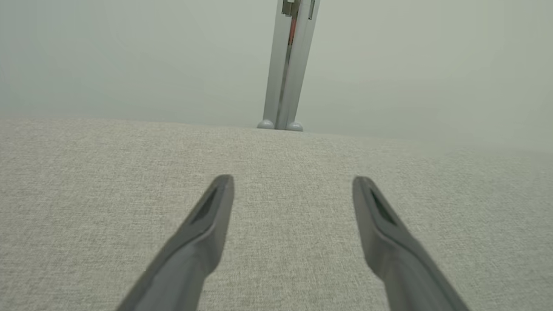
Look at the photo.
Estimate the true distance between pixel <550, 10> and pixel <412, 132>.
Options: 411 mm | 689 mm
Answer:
411 mm
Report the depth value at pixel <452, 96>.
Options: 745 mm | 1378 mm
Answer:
745 mm
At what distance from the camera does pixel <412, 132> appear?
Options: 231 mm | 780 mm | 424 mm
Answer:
780 mm
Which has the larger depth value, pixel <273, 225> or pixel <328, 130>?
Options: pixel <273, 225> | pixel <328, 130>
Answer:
pixel <328, 130>
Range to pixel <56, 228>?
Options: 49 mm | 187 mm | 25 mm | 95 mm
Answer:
187 mm
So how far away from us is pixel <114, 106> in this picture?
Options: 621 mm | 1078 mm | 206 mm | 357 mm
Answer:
621 mm
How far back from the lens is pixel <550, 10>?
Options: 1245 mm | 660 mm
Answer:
660 mm
